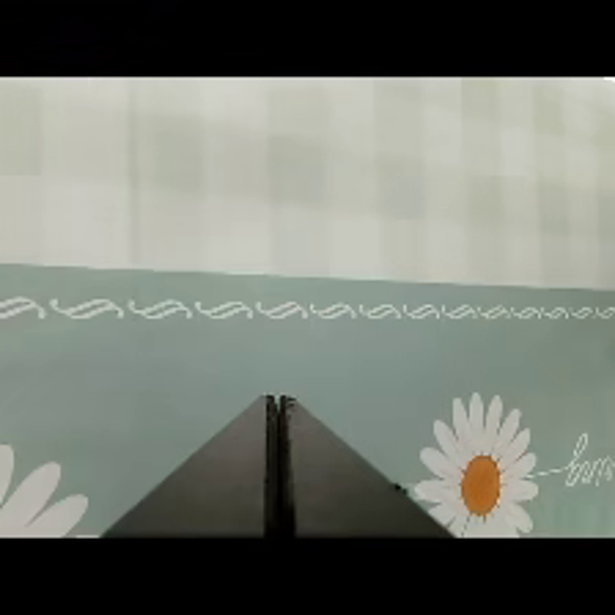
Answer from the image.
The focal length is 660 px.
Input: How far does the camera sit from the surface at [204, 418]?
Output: The camera is separated from the surface at [204, 418] by 12.7 in.
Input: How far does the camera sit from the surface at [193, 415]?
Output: The camera is separated from the surface at [193, 415] by 12.6 in.
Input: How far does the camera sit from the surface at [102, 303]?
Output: The camera is separated from the surface at [102, 303] by 11.7 in.
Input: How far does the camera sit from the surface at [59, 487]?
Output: The camera is separated from the surface at [59, 487] by 11.1 in.
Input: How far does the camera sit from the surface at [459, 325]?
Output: The camera is separated from the surface at [459, 325] by 17.0 in.
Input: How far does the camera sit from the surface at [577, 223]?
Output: The camera is separated from the surface at [577, 223] by 20.2 in.
